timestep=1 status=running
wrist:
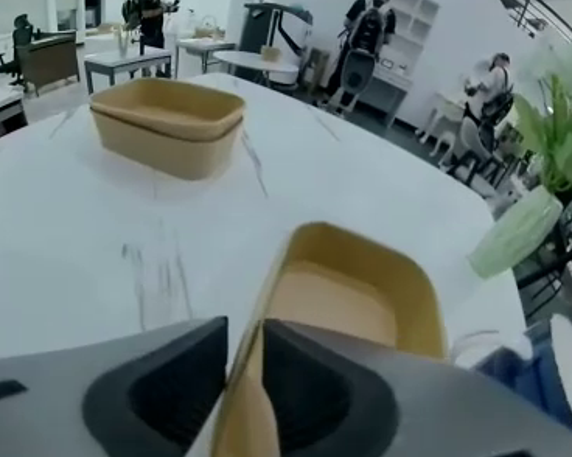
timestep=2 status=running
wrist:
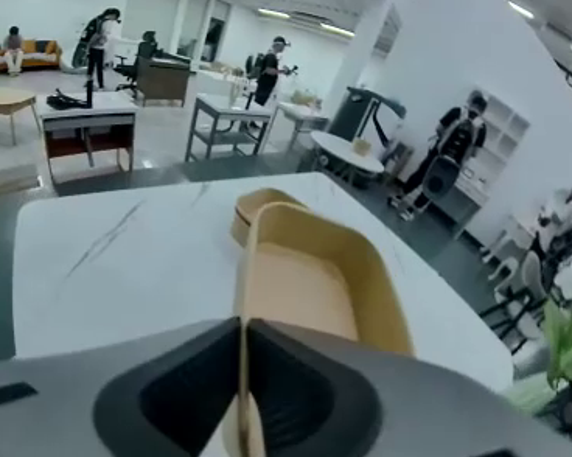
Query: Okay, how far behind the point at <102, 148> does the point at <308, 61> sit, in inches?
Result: 142.6 inches
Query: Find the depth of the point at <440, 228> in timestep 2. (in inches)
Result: 123.0 inches
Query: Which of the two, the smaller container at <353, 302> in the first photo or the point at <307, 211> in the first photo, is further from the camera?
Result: The point at <307, 211> in the first photo
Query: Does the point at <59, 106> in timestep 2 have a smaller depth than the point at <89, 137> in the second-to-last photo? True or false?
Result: False
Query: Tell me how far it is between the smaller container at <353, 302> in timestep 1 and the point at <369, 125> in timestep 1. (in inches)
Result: 131.8 inches
